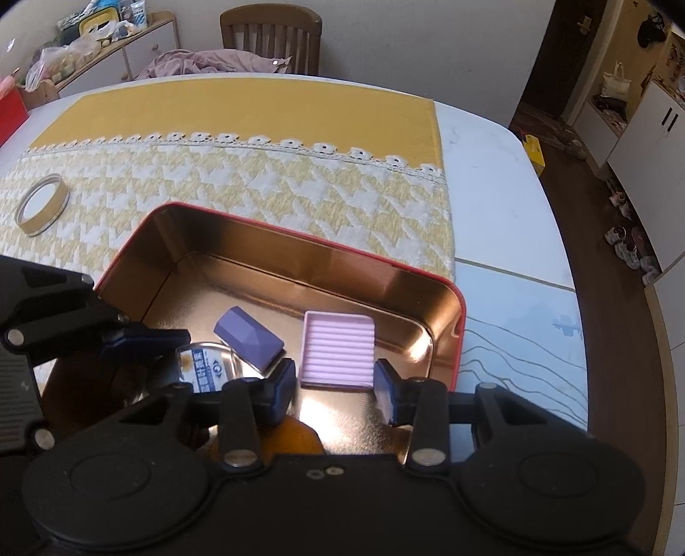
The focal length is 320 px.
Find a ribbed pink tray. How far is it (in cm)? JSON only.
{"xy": [338, 342], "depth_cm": 17.9}
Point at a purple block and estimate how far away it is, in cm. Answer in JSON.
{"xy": [255, 344], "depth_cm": 16.9}
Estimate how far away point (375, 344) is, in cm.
19.0
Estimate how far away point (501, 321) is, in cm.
21.2
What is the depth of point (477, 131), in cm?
34.1
